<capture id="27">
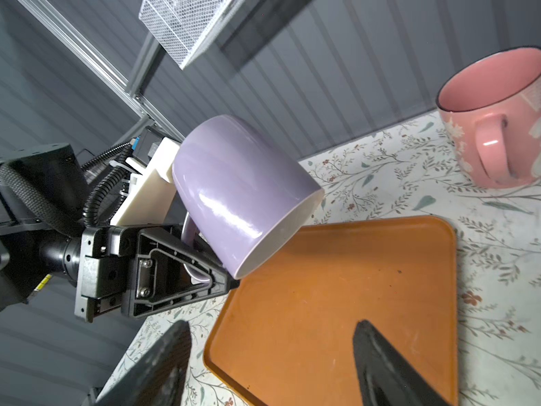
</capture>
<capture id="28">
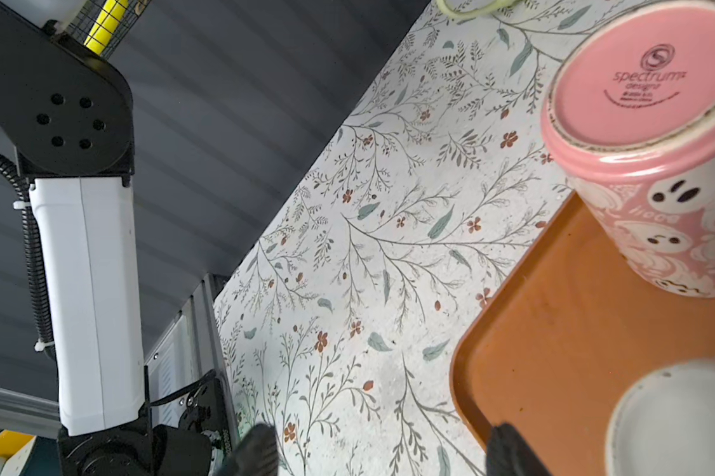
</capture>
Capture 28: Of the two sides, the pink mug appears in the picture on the right.
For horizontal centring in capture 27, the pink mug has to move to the left.
